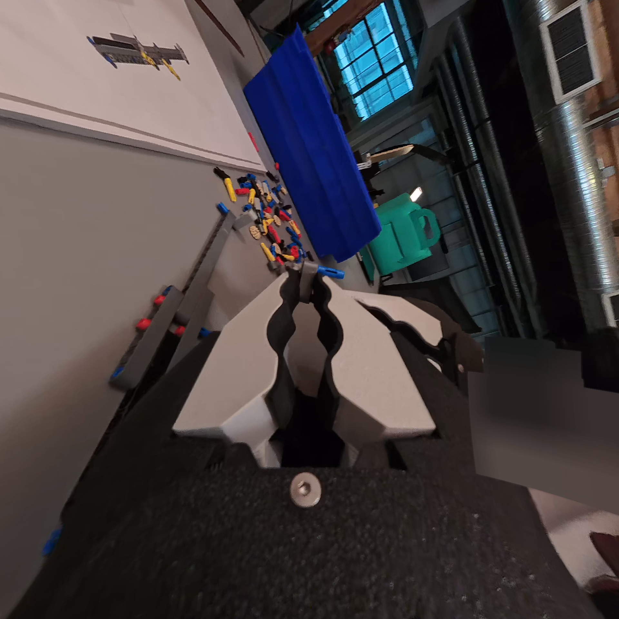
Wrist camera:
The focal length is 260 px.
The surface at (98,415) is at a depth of 0.09 meters.
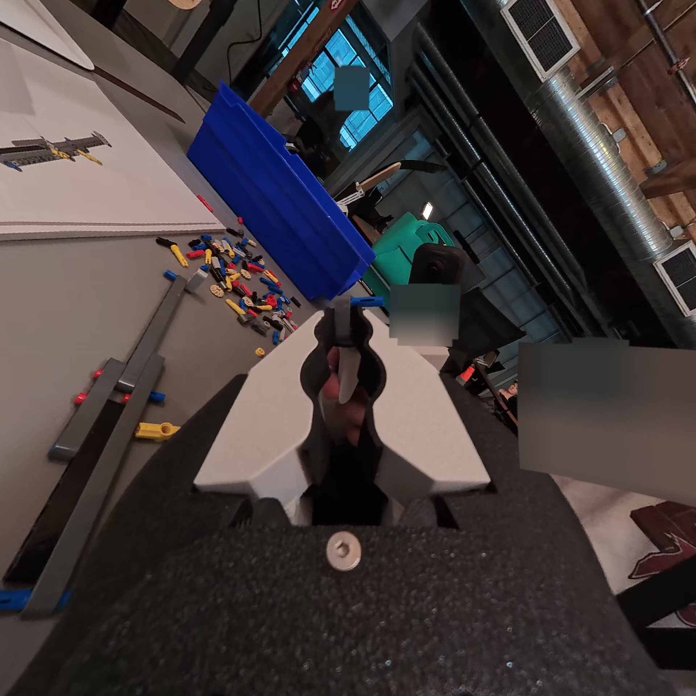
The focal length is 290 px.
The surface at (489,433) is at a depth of 0.08 meters.
